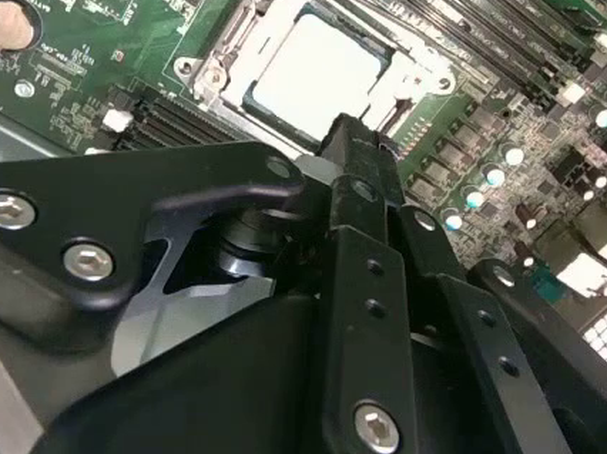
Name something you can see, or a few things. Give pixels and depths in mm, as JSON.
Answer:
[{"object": "cpu", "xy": [311, 73], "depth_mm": 225}]

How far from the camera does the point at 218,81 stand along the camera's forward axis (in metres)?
0.230

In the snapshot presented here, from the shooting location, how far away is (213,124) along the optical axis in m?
0.247

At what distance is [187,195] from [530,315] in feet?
0.220

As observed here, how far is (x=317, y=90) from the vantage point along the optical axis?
22.9 centimetres

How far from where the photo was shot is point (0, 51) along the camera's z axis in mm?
226

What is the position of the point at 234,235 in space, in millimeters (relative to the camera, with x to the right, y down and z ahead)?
(-13, 1, 108)

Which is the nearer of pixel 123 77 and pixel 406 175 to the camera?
pixel 123 77

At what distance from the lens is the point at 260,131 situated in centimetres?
24.7

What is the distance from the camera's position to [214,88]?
0.232 meters

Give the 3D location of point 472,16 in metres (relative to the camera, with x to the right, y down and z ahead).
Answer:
(0.068, -0.084, 0.218)

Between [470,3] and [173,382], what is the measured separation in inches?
7.88

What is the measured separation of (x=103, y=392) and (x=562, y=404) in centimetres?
7.5

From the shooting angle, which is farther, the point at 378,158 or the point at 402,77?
the point at 402,77

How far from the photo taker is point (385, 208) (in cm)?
12.3

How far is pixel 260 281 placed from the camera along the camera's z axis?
0.382 ft

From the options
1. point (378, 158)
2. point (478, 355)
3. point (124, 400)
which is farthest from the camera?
point (378, 158)

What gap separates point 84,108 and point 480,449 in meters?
0.220
